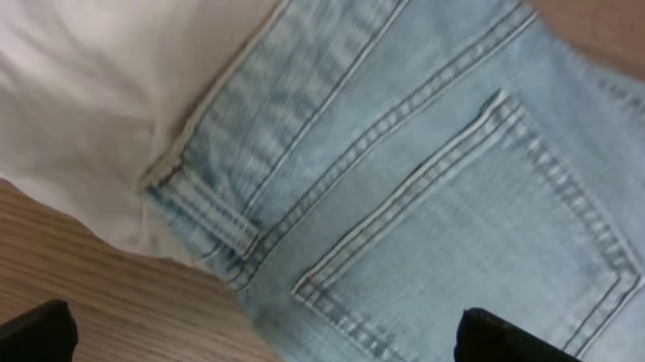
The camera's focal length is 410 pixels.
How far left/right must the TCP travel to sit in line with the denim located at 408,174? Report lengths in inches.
2.6 inches right, approximately.
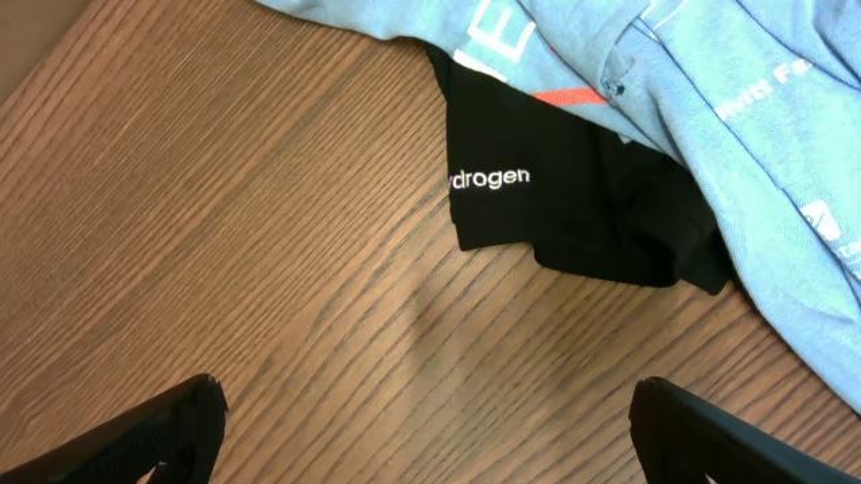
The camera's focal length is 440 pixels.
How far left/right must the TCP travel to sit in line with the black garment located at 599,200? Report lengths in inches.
3.3 inches right, approximately.
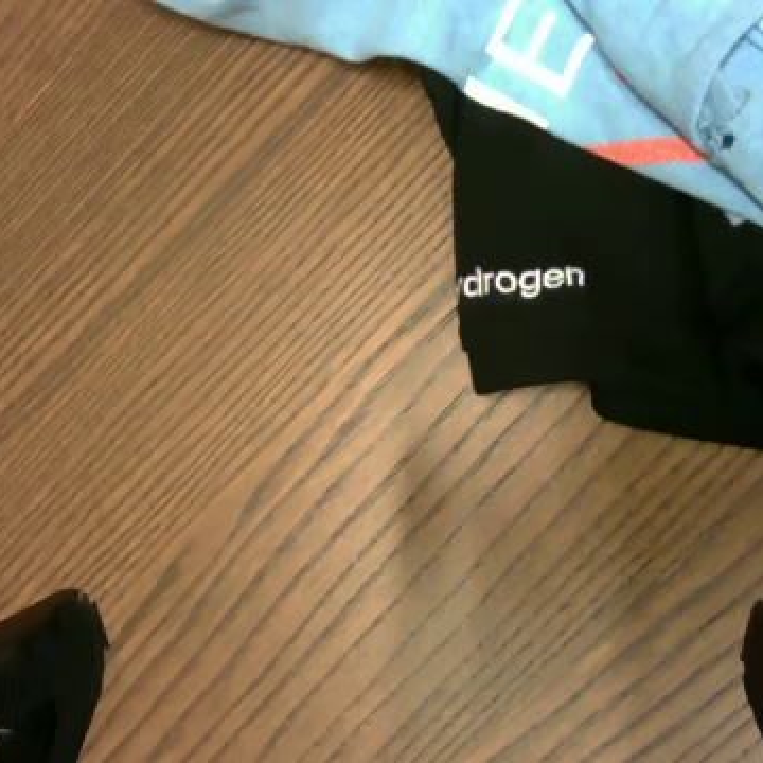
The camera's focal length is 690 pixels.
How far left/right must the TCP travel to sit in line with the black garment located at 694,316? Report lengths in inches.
3.3 inches right, approximately.
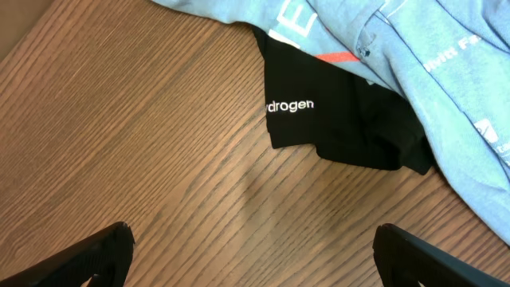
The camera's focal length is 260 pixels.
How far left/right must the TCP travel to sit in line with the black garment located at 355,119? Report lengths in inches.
3.3 inches right, approximately.
